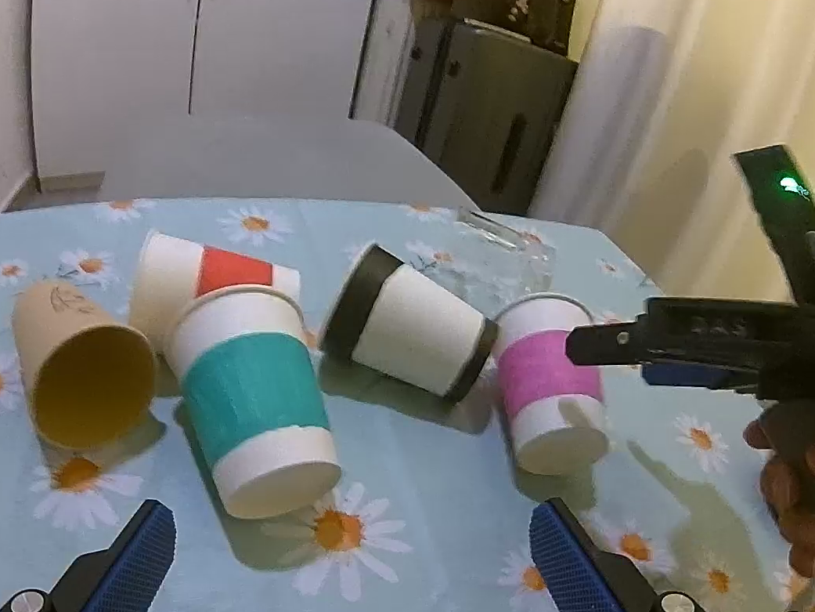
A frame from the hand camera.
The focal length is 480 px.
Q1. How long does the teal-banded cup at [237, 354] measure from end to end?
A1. around 106 millimetres

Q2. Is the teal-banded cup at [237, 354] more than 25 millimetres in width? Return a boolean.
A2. true

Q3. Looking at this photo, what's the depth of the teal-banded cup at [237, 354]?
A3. around 205 millimetres

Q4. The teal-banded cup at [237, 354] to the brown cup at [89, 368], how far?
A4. around 84 millimetres

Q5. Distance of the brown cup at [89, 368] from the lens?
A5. around 217 millimetres

